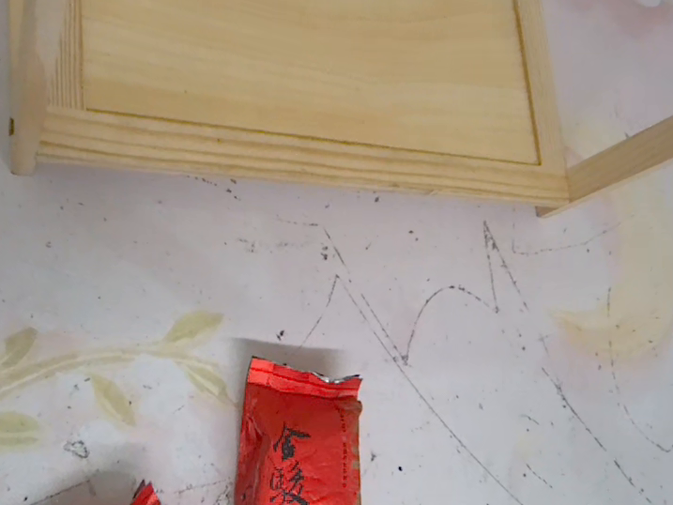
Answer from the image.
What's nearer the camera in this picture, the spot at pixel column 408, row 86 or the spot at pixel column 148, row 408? The spot at pixel column 148, row 408
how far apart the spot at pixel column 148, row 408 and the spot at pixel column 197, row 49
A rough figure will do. 15 cm
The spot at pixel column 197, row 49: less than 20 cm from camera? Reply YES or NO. NO
